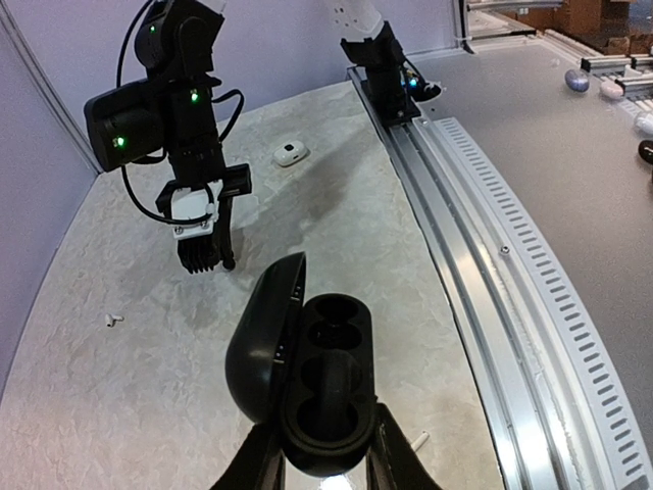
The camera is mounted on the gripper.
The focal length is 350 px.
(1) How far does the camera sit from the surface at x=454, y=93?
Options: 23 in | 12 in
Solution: 23 in
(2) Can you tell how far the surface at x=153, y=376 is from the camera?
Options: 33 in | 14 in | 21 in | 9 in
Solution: 14 in
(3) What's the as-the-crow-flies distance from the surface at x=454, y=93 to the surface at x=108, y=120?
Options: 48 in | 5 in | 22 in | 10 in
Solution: 22 in
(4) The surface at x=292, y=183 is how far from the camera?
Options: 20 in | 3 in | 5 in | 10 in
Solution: 20 in
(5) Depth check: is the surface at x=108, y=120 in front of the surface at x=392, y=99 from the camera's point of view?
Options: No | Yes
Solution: Yes
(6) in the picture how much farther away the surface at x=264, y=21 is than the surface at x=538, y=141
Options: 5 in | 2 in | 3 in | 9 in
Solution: 9 in
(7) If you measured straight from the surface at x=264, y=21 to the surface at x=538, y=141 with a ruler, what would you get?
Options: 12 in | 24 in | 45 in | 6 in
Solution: 24 in
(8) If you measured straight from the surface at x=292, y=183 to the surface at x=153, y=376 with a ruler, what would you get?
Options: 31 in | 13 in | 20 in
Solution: 13 in
